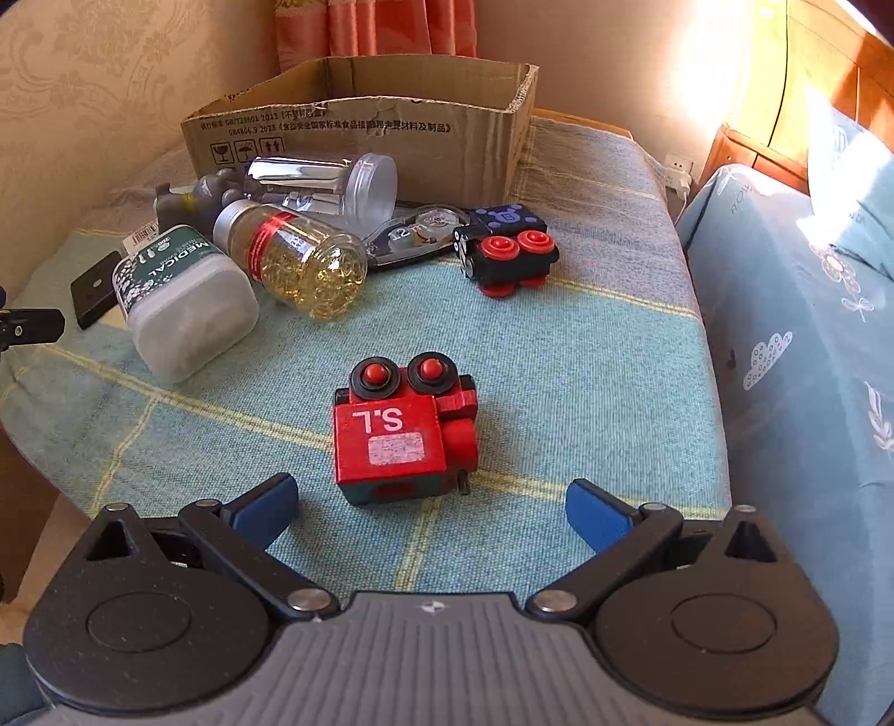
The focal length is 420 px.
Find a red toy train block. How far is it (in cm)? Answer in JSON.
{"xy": [402, 424], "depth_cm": 13.9}
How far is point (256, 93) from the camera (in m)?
0.30
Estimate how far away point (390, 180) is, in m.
0.24
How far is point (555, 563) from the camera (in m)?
0.14
